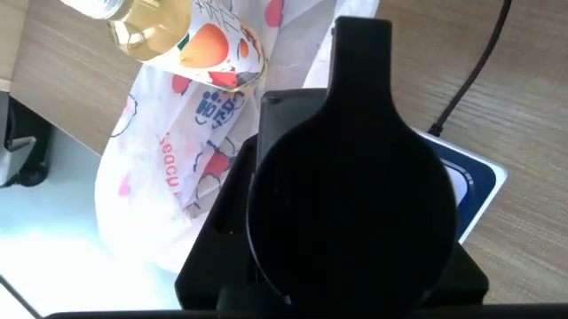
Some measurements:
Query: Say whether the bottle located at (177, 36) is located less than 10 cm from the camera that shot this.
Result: no
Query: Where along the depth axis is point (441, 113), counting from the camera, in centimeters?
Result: 24.1 cm
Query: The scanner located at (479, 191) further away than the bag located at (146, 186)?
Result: no
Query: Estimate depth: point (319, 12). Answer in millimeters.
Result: 277 mm
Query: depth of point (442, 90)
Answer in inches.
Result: 9.4 in
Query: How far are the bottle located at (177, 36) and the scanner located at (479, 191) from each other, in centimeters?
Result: 21.8 cm
